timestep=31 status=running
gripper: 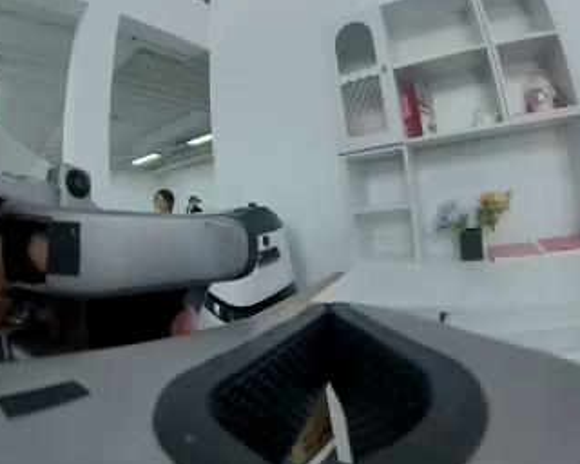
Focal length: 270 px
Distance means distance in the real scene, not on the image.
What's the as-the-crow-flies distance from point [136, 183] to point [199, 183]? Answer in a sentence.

The direct distance between point [136, 183] and point [199, 183] works out to 1.74 metres.

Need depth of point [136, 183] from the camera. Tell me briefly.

Point [136, 183] appears at a camera distance of 5.42 metres.

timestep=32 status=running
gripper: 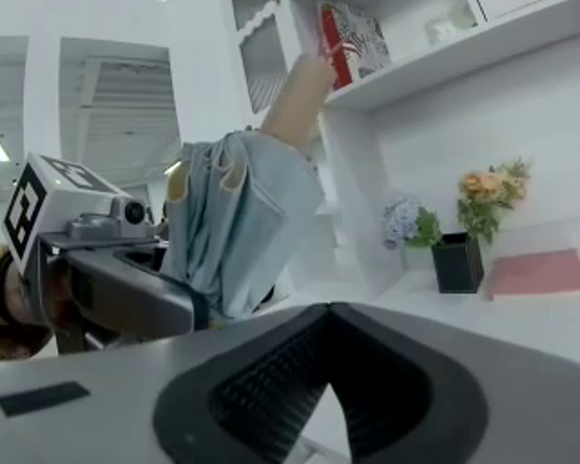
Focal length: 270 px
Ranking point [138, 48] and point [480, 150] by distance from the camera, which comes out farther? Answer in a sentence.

Of point [138, 48] and point [480, 150], the camera is farther from point [138, 48].

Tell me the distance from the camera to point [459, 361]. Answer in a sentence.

The estimated depth of point [459, 361] from the camera is 0.07 metres.

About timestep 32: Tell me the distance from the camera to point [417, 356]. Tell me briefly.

Along the camera's viewing axis, point [417, 356] is 0.07 metres out.

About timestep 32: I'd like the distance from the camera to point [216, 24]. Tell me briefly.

The depth at point [216, 24] is 1.16 metres.

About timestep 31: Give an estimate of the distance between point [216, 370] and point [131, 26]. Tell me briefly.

Point [216, 370] and point [131, 26] sit about 2.19 metres from each other.

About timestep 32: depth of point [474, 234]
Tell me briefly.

The distance between the lens and point [474, 234] is 0.50 metres.

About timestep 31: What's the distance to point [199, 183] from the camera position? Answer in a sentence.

The distance between the camera and point [199, 183] comes out to 4.76 metres.

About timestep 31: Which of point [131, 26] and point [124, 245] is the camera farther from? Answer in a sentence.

Between point [131, 26] and point [124, 245], the more distant from the lens is point [131, 26].

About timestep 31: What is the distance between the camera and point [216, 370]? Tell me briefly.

The z-distance from the camera to point [216, 370] is 0.07 metres.

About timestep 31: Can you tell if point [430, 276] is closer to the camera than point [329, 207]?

yes

